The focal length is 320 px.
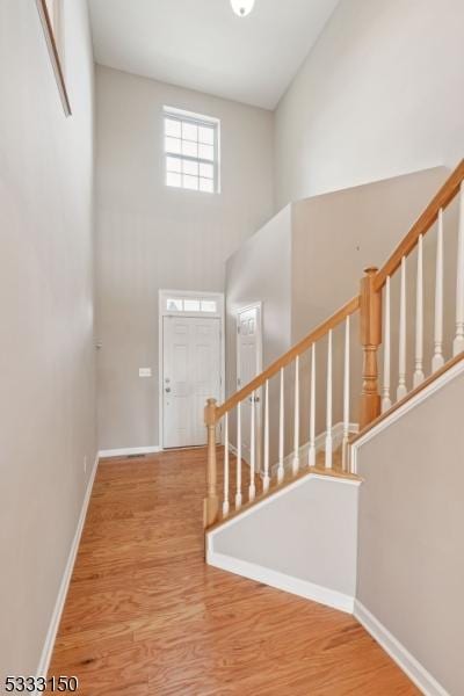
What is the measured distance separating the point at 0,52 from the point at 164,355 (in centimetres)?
395

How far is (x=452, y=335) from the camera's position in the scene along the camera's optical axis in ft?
8.15

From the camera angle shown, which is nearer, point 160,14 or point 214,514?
point 214,514

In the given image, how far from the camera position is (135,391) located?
4.68m

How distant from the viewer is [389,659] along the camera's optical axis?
62.3 inches

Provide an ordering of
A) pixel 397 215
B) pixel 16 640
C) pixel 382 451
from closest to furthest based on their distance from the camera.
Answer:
1. pixel 16 640
2. pixel 382 451
3. pixel 397 215

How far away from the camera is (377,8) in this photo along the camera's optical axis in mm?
3205

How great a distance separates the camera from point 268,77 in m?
4.67

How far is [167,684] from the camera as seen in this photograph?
4.75 feet

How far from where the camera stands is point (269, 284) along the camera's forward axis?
11.8 ft

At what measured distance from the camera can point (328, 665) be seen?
1.55m

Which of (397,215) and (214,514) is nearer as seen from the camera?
(214,514)

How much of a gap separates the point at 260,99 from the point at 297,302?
403cm

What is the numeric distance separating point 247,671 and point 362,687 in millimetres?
525

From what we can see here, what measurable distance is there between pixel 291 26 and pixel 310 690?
6154 millimetres

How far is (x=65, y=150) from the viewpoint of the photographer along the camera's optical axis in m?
2.12

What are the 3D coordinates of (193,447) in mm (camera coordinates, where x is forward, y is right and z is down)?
(4910, -600, 1532)

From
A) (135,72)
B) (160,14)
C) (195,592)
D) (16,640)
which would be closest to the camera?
(16,640)

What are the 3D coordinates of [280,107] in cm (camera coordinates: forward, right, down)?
(511, 77, -387)

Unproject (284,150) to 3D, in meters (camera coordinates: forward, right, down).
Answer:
(4.98, 0.83, -3.10)

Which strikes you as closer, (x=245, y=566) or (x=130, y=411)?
(x=245, y=566)

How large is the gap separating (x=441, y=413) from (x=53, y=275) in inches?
82.2

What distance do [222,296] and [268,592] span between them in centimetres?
388
